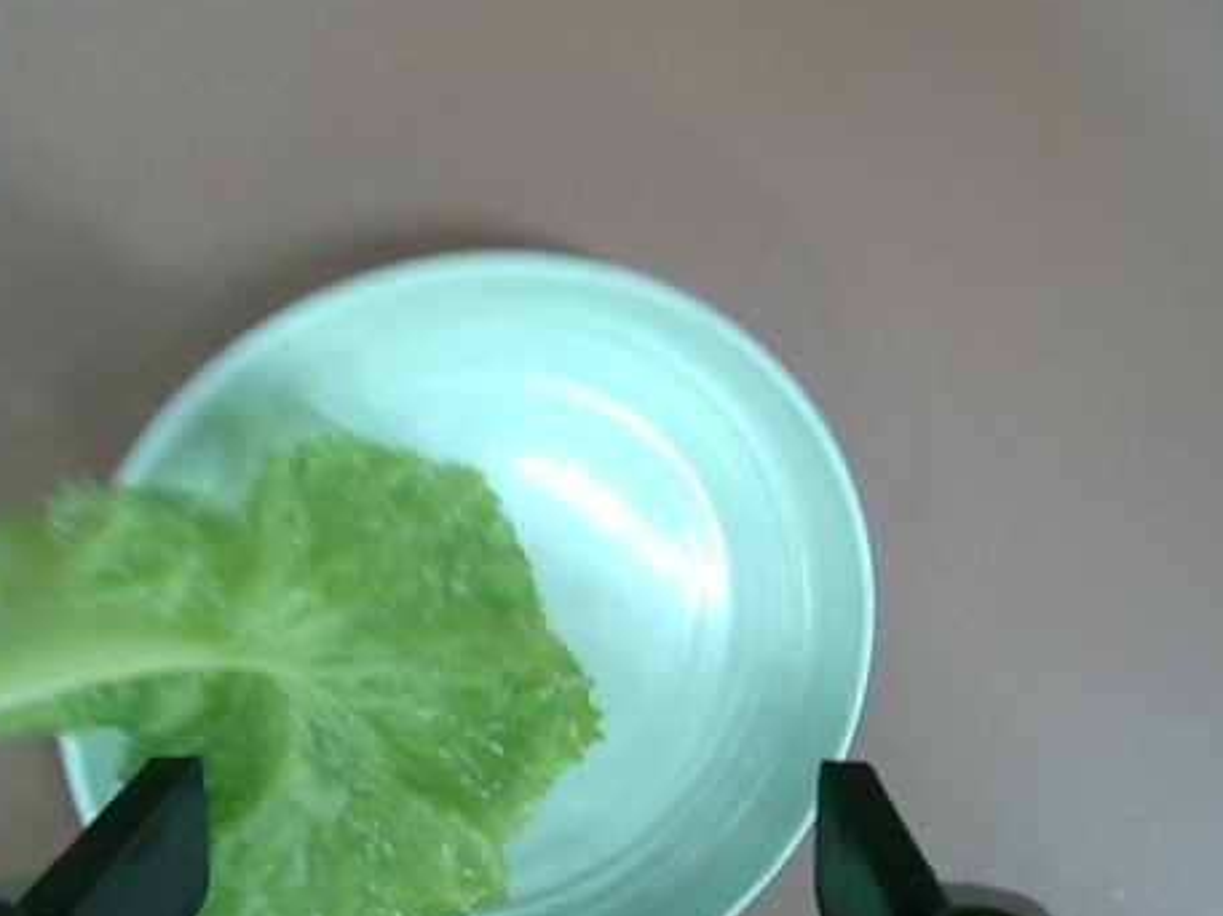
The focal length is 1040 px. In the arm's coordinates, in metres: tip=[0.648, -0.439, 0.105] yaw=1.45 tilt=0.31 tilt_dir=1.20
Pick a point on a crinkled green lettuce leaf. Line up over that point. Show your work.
Crinkled green lettuce leaf: pixel (341, 697)
Spot straight below the gripper: (422, 628)
Gap right in the image ≈ -0.020 m
Gap up in the image ≈ -0.012 m
Image right, in the arm's axes = (cos(yaw), sin(yaw)) = (cos(1.45), sin(1.45)) = (0.121, 0.993)
Image up, in the arm's axes = (-sin(yaw), cos(yaw)) = (-0.993, 0.121)
Move = gap right × image right + gap up × image up = -0.020 × (0.121, 0.993) + (-0.012) × (-0.993, 0.121) = (0.009, -0.021) m
Goal = tip + move = (0.648, -0.439) + (0.009, -0.021) = (0.657, -0.460) m
Length of the move = √(0.009² + (-0.021)²) = 0.023 m
Lined up before the move (within 0.02 m)? 0.023 ≥ 0.02, so no
